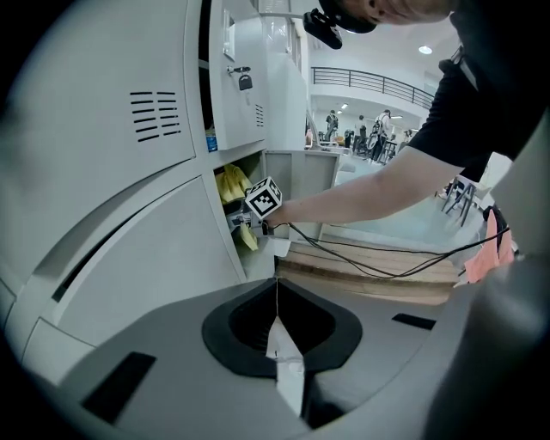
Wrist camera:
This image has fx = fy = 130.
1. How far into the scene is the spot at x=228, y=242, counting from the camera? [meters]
Close to 0.314 meters.
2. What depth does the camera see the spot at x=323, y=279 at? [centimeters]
89.8 centimeters or so.
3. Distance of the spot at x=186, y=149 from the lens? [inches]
Close to 6.2 inches.
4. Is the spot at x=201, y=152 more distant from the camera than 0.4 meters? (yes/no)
no
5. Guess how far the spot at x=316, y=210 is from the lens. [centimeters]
The spot at x=316, y=210 sits about 29.4 centimeters away.
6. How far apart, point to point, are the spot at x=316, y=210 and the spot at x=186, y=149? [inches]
I get 11.0 inches.
